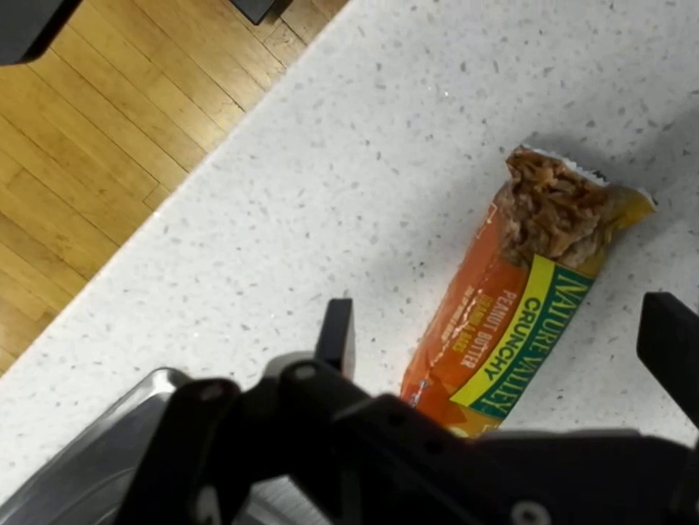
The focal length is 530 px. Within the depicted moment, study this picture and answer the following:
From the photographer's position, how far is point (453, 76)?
176 mm

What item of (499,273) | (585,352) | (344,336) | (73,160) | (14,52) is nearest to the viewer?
(344,336)

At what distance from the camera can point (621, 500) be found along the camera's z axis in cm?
7.7

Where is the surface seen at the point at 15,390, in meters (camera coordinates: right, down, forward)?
(-0.144, 0.055, 0.245)

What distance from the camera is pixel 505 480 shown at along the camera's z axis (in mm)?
74

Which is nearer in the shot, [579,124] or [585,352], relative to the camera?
[579,124]

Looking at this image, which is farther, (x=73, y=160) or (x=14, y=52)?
(x=73, y=160)

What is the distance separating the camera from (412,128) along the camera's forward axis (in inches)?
7.26

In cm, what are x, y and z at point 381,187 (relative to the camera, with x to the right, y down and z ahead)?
(1.2, -2.7, 19.4)

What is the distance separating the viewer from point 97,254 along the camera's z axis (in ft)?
3.87

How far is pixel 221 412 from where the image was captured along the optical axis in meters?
0.10

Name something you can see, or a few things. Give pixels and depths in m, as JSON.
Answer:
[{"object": "orange Nature Valley granola bar", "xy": [480, 313], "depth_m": 0.184}]

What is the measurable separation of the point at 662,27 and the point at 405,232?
0.359 ft

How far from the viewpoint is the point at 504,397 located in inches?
7.68

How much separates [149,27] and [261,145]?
3.125ft

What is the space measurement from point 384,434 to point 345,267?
0.12 metres

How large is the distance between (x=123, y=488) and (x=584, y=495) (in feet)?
0.80

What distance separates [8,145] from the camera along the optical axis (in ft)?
3.64
